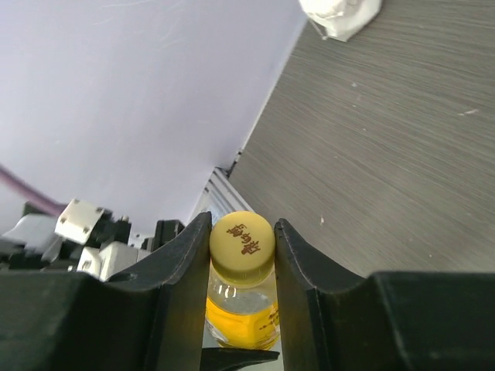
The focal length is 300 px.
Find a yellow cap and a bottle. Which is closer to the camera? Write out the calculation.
Yellow cap: pixel (243, 237), depth ≈ 13.0 cm
Bottle: pixel (241, 301), depth ≈ 16.5 cm
Compare the depths: 13.0 < 16.5
Closer: yellow cap
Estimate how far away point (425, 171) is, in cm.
46.2
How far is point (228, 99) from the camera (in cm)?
79.7
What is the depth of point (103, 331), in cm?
4.5
